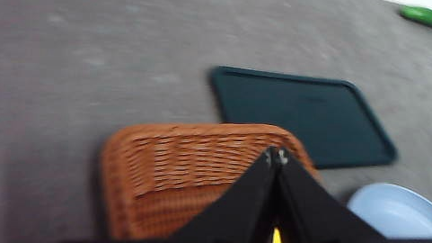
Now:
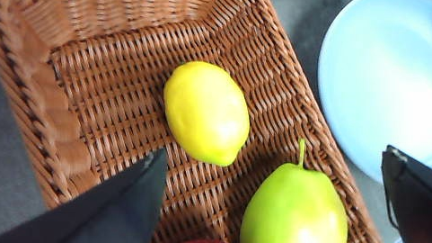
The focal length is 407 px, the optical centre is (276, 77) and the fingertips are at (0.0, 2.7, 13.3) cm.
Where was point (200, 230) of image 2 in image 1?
out of view
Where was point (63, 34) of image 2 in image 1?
[146, 184]
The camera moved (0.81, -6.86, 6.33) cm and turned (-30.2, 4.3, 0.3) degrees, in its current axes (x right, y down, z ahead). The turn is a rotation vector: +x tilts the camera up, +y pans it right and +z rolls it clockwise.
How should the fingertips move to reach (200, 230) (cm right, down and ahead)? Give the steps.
Match in image 1: out of view, so can't triangulate
Depth by eye ≈ 29.7 cm
Right of the camera = (x - centre x) * depth / focal length = (200 - 276) * 29.7 / 407 = -5.5 cm
Down from the camera = (y - centre y) * depth / focal length = (230 - 77) * 29.7 / 407 = 11.2 cm
From the fingertips = (right, down, depth) - fingertips = (-5.5, 11.2, 29.7) - (0.0, 2.7, 13.3) = (-5.5, 8.5, 16.4) cm
Would closing now pinch that exact spot? no
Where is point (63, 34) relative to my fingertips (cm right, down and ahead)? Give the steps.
Match in image 1: (146, 184)
Lens distortion: small
With the camera's turn undone = (146, 184) rotated by (30.2, -4.3, -0.3) degrees = (110, -35)
Parallax in y = -35 - 34 = -69 px
Pixels from centre = -35 - 77 = -112 px
Depth = (focal length * move down - pixels from centre * move ahead) / parallax = (407 * (-6.86) - (-112) * 6.33) / (-69) = (-2792.02 - (-708.96)) / (-69) = -2083.06 / (-69) = 30.2 cm
Right of the camera ≈ -15.7 cm
Down from the camera ≈ -3.2 cm
From the fingertips = (right, down, depth) - fingertips = (-15.7, -3.2, 30.2) - (0.0, 2.7, 13.3) = (-15.7, -5.9, 16.9) cm
Would closing now pinch that exact spot? no
